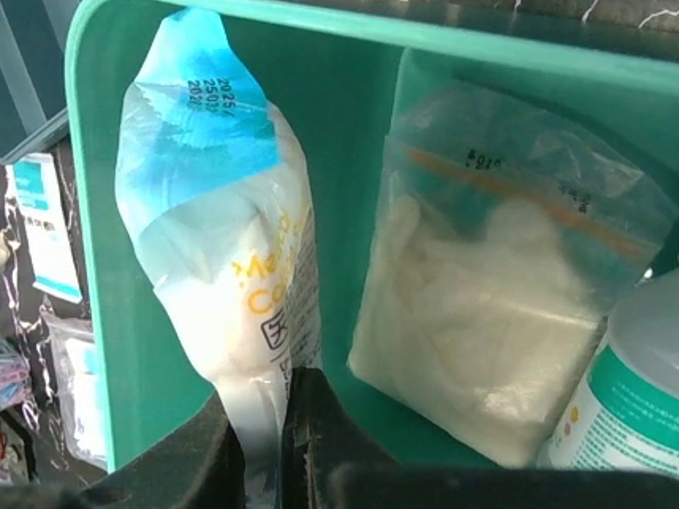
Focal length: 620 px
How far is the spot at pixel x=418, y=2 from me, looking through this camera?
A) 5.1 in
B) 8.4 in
B
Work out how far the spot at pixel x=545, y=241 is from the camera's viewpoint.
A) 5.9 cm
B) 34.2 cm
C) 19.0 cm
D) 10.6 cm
C
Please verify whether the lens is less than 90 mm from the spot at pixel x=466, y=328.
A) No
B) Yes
A
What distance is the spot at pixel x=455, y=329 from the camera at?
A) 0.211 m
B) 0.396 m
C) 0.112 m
A
